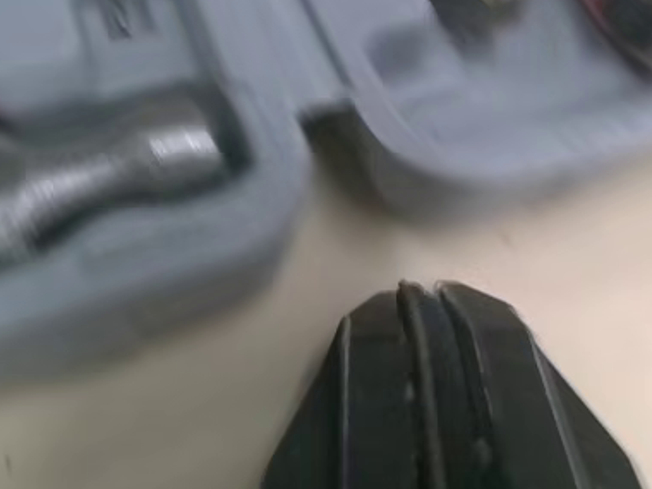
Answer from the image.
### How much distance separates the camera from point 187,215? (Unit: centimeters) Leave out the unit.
8.6

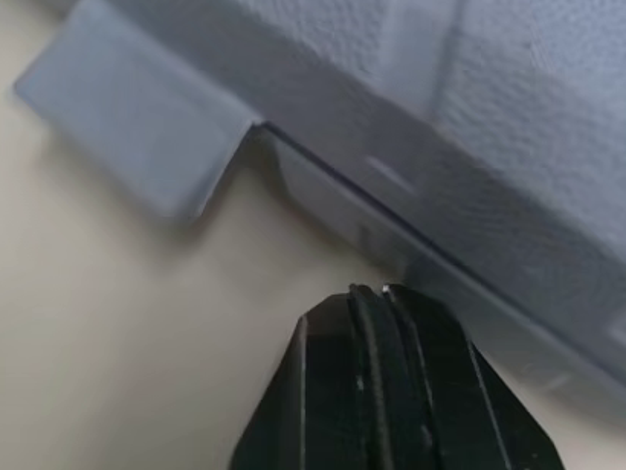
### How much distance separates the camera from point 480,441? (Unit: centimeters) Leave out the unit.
6.0

